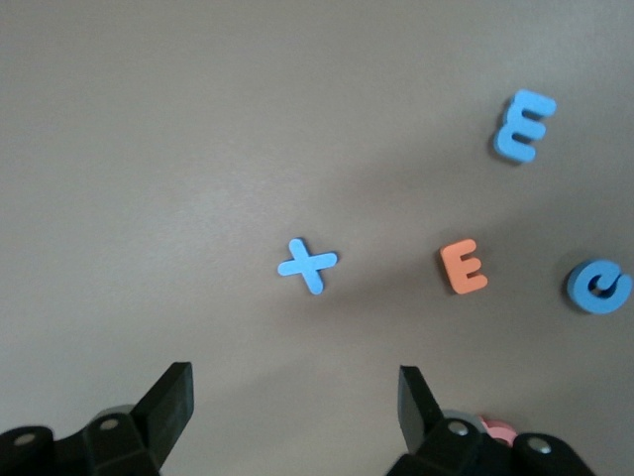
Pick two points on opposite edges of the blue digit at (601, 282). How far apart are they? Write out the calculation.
Actual size ≈ 3.2 cm
Edge pixels: (581, 306), (617, 265)
Apparent size = √((617 − 581)² + (306 − 265)²) = 55 px
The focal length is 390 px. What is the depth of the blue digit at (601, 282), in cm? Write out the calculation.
Depth = focal length × actual size / apparent size = 390 × 3.2 / 55 = 22.7 cm
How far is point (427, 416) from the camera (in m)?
0.12
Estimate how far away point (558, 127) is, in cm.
22.7
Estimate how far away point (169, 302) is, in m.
0.26
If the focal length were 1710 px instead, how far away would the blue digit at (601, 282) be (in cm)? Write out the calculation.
Depth = focal length × actual size / apparent size = 1710 × 3.2 / 55 = 99.5 cm
